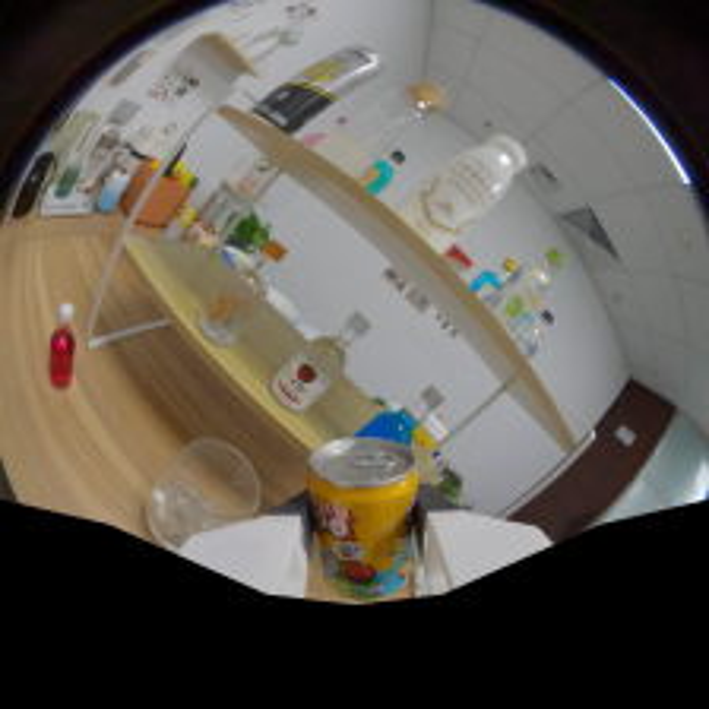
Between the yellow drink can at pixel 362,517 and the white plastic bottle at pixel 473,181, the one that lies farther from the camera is the white plastic bottle.
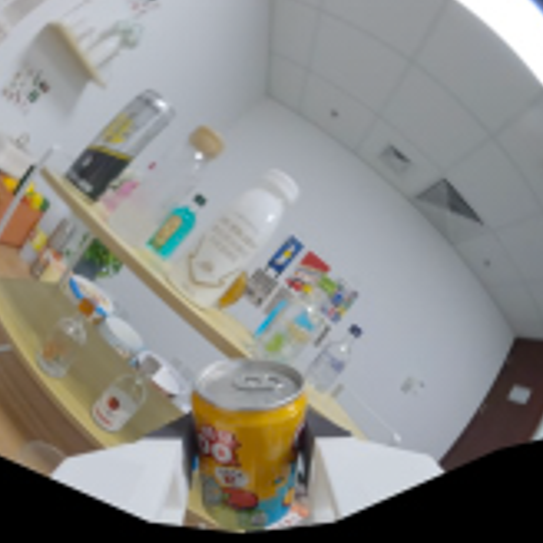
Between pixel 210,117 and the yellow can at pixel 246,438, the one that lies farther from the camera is pixel 210,117.
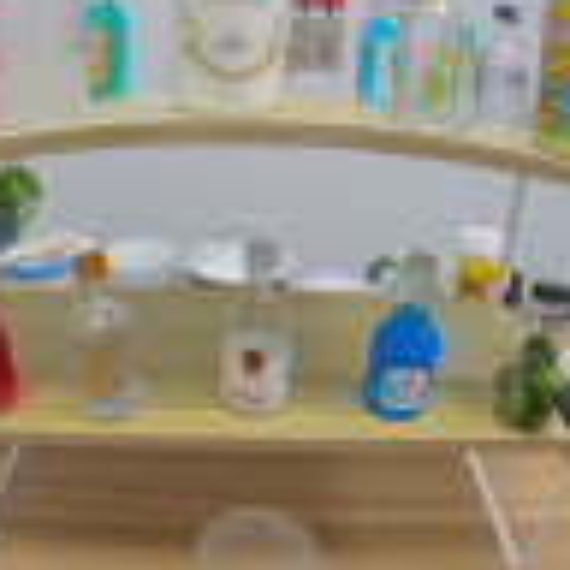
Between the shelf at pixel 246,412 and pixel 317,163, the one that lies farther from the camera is pixel 317,163.
